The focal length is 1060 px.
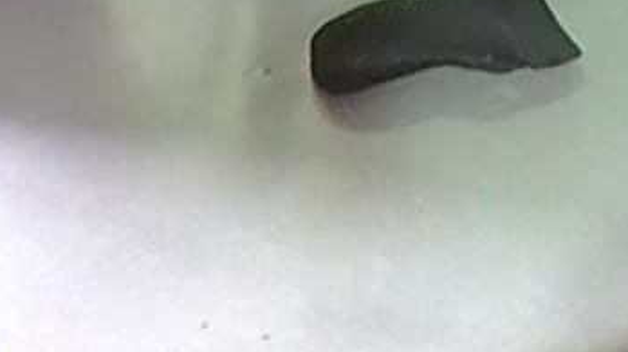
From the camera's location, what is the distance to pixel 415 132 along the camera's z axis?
0.46m

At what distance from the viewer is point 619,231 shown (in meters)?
0.43

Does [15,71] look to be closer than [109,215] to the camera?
No

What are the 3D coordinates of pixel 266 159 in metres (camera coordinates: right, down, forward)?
(-0.020, -0.007, 0.452)

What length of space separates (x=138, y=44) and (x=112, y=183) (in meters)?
0.09

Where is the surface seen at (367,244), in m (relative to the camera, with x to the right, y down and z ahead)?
(0.021, 0.028, 0.427)

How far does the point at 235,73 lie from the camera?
48.7 cm

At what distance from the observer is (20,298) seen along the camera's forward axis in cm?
41.3

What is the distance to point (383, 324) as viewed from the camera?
0.40 meters

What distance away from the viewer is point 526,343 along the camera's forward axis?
393 millimetres

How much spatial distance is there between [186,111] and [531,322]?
17.7 cm

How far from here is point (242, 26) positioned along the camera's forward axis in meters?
0.51

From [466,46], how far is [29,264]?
20.9cm

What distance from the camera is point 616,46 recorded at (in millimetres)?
486

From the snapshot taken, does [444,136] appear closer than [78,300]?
No

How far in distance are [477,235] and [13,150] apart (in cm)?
20.0

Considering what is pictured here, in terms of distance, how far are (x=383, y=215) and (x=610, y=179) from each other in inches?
3.90

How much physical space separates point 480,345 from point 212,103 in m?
0.16

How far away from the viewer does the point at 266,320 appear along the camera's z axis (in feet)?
1.33

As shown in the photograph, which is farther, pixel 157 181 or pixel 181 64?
pixel 181 64

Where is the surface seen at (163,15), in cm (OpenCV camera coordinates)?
(-7.2, -7.7, 51.8)
